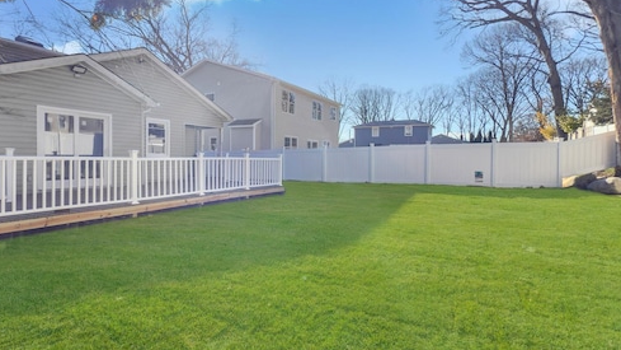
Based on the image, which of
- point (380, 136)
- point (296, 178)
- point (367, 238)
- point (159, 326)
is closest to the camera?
point (159, 326)

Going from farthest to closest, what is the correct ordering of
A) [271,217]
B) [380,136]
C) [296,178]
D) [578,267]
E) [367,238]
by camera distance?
[380,136]
[296,178]
[271,217]
[367,238]
[578,267]

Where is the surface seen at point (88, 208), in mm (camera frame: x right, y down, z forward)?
(-3695, 548, 5791)

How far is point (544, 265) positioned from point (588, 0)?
10474mm

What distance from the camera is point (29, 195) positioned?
7.29m

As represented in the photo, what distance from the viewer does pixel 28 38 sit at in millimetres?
9700

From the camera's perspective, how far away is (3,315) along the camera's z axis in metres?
2.59

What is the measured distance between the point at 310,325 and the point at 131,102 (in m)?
9.14

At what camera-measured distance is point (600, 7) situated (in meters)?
10.4

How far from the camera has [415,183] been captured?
13.4 metres

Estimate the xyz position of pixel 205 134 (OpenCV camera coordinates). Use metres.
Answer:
(-5.82, -2.24, 19.41)

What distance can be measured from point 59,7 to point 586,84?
35.6 meters

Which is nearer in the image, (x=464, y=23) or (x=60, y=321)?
(x=60, y=321)

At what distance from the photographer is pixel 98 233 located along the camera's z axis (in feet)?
16.7

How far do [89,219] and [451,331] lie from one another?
5.49m

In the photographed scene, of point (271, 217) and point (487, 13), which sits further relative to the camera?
point (487, 13)

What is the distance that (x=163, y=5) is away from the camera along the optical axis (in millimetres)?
5641

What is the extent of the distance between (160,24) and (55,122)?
14.7 m

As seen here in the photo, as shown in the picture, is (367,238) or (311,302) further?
(367,238)

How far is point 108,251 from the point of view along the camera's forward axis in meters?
4.23

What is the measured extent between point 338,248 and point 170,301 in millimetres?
2112

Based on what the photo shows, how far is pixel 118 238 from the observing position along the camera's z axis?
482 centimetres

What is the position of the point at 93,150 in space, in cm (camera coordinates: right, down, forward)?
(-549, -61, 879)
